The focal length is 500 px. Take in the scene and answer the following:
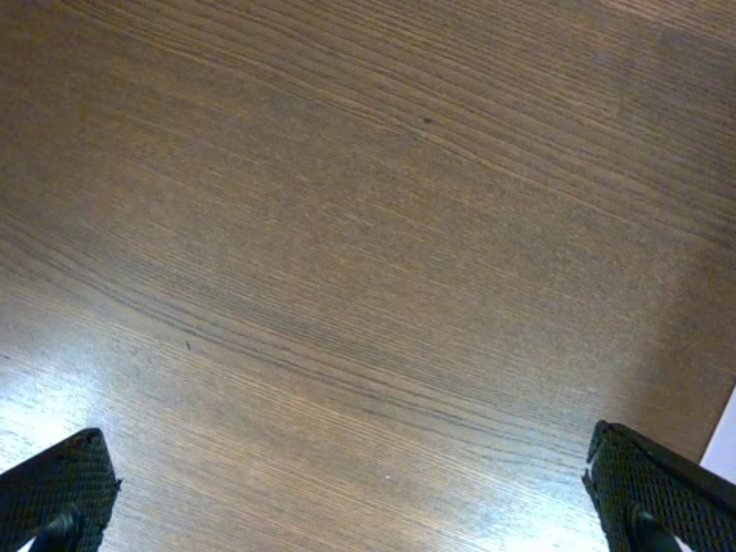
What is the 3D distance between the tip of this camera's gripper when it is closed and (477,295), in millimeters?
223

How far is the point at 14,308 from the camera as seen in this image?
0.328m

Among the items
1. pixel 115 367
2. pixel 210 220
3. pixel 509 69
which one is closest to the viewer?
pixel 509 69

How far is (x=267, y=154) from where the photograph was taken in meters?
0.300

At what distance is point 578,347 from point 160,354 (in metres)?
0.267

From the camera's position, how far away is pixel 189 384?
328mm

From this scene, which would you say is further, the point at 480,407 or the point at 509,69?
the point at 480,407

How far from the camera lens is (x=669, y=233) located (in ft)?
0.959

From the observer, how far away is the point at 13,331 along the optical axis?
331 mm

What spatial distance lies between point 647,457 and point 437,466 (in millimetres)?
265

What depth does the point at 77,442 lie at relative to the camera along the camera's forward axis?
0.084 metres

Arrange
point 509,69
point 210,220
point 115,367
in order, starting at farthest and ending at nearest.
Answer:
point 115,367 → point 210,220 → point 509,69

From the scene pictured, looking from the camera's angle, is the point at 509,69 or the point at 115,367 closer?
the point at 509,69

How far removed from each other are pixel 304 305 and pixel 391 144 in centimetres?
11.2

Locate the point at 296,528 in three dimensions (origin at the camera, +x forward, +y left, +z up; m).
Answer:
(0.340, 0.049, -0.174)

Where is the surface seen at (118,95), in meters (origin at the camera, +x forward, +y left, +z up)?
(0.300, 0.153, 0.111)

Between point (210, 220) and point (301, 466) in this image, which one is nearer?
point (210, 220)

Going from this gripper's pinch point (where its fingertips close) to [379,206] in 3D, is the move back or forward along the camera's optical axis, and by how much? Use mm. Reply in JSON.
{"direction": "forward", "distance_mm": 206}

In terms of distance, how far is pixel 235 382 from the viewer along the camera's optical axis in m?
0.326

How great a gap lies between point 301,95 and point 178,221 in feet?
0.357

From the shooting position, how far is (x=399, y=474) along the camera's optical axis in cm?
32.8

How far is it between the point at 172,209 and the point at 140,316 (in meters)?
0.075

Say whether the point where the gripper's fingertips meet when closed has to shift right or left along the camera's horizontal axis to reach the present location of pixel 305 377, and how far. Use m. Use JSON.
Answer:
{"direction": "left", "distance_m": 0.037}

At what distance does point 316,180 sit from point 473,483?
21.9 centimetres

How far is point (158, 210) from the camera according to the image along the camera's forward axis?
310mm

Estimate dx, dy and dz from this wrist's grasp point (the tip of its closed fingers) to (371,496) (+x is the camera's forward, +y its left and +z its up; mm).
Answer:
(237, -5, -113)

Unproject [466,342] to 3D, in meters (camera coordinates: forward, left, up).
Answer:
(0.311, -0.061, -0.041)
